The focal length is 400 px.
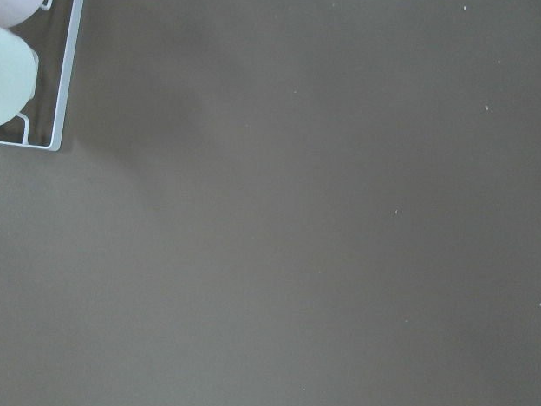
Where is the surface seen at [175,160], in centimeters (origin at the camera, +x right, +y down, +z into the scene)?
(-8.7, -3.9, 37.0)

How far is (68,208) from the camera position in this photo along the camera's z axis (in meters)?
0.368

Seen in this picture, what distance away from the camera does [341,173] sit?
370 mm

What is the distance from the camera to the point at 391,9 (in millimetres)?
378

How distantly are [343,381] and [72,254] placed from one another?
10.67 inches

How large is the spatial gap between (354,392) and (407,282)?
0.110 meters

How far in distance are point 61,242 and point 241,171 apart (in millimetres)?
176

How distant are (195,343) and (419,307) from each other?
8.08 inches

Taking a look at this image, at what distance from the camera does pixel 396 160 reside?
0.371 meters

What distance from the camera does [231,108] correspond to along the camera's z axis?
373 mm

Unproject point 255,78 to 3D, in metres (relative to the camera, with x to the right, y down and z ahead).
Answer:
(-0.014, -0.115, 0.374)

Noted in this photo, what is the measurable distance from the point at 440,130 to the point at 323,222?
0.138 metres

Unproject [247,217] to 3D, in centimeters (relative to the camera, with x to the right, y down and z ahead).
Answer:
(-2.1, 1.3, 36.8)

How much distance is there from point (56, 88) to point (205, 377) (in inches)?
11.67

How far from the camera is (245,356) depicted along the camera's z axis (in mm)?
363

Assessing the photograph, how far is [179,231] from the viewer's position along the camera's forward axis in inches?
14.46

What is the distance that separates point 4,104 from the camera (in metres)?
0.281

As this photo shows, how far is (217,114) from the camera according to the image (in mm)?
372
